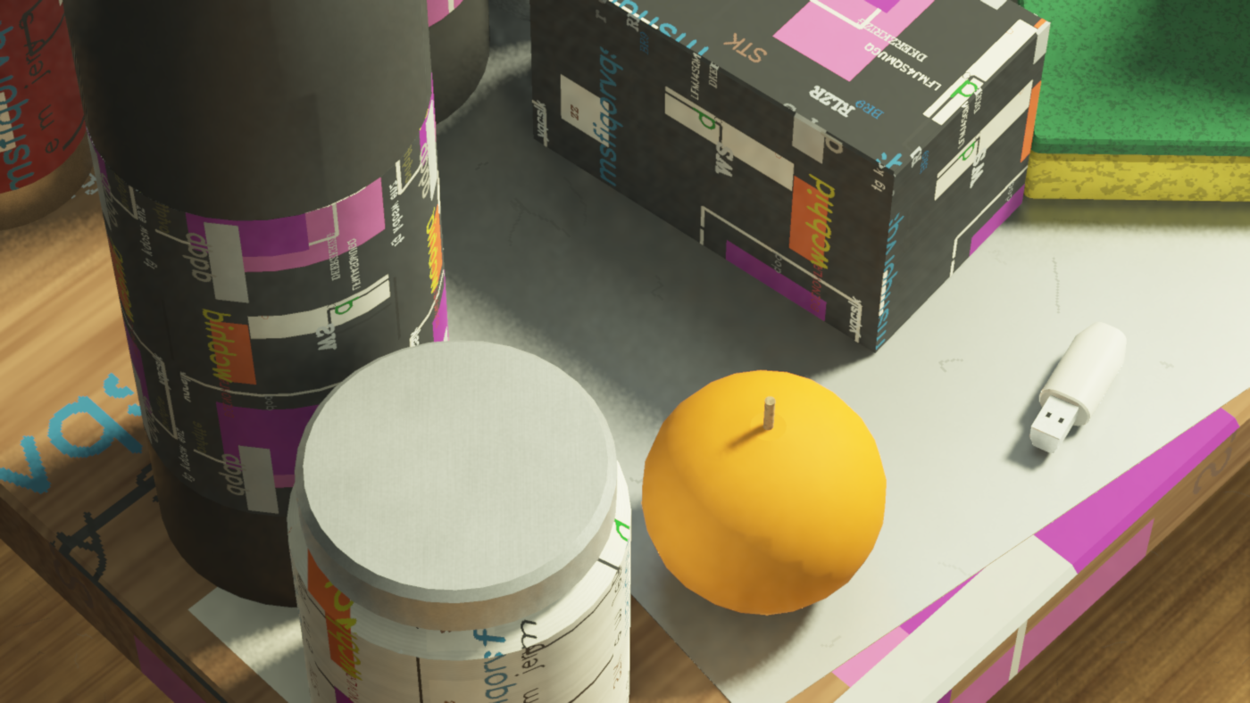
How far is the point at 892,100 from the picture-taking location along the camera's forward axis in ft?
2.648

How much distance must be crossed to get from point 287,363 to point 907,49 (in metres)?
0.192

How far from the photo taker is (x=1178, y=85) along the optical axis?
2.868 feet

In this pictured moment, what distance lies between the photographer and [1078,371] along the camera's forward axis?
2.734ft

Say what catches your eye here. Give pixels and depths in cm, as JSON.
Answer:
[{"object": "plug", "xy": [1078, 384], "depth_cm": 83.1}]

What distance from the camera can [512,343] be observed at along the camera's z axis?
0.852 meters

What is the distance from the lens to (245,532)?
0.779 m

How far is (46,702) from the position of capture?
1.819 m

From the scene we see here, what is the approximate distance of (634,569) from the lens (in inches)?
31.84

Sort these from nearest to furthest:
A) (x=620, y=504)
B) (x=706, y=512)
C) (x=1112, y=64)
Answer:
1. (x=620, y=504)
2. (x=706, y=512)
3. (x=1112, y=64)

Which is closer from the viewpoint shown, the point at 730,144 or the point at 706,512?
the point at 706,512

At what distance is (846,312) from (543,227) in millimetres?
89

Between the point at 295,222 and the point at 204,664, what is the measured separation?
152 mm

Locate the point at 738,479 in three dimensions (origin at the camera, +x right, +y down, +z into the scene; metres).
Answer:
(0.027, 0.030, 0.762)

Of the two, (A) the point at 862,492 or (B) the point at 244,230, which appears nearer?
(B) the point at 244,230

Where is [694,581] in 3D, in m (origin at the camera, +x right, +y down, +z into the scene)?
(0.017, 0.055, 0.777)

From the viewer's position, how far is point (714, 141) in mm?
835

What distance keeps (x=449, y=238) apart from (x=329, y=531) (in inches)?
7.67
